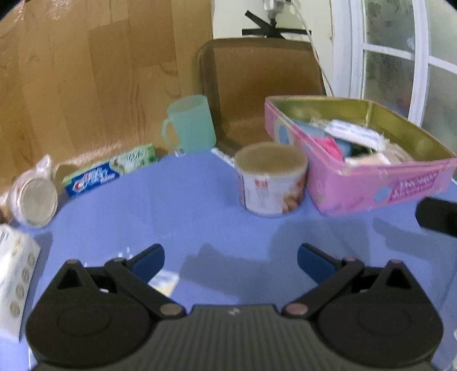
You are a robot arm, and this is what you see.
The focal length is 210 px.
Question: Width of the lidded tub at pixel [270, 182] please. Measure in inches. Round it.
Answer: 3 inches

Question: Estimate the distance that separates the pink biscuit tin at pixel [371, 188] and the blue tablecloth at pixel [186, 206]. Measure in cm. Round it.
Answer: 23 centimetres

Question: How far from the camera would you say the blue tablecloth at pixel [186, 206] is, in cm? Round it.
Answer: 27 centimetres

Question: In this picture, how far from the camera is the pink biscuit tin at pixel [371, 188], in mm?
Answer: 203 millimetres

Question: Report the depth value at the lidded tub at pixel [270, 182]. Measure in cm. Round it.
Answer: 21 centimetres

